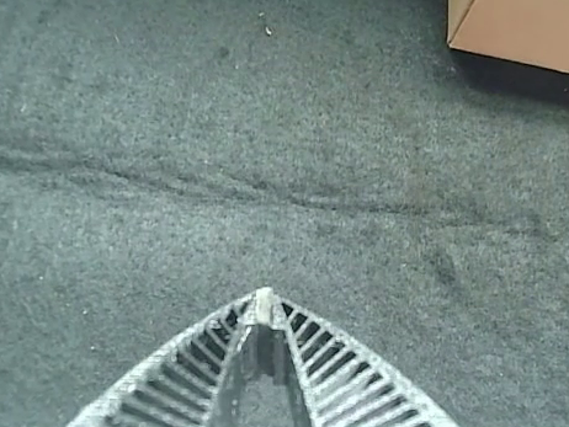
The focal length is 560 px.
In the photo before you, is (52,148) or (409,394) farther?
(52,148)

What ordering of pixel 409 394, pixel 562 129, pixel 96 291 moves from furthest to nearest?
pixel 562 129
pixel 96 291
pixel 409 394

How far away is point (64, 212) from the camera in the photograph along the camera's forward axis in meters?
0.17

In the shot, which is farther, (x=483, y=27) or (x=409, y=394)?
(x=483, y=27)

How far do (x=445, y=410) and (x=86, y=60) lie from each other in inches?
6.43

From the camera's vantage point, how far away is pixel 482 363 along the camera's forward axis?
0.17 meters

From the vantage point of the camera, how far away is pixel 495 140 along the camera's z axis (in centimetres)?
20.9

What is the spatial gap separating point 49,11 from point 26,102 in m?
0.04

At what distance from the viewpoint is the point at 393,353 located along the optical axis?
0.17 meters

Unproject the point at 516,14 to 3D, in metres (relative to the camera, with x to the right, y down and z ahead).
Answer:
(0.083, -0.072, 0.198)

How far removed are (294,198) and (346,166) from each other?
2.3cm

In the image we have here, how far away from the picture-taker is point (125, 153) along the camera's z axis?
184 mm

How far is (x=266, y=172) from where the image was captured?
7.44 inches

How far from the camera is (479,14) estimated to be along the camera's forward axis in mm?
202

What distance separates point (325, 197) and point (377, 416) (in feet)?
0.34

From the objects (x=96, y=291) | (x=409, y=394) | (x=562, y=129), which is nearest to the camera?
(x=409, y=394)

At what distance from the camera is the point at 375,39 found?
22.1 centimetres

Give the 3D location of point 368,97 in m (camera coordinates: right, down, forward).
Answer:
(0.032, -0.043, 0.209)

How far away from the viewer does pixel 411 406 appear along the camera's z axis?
0.298 feet

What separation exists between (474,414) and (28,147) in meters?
0.16

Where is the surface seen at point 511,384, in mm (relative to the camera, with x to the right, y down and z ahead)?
(70, 53, 170)

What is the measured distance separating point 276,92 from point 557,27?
0.346ft
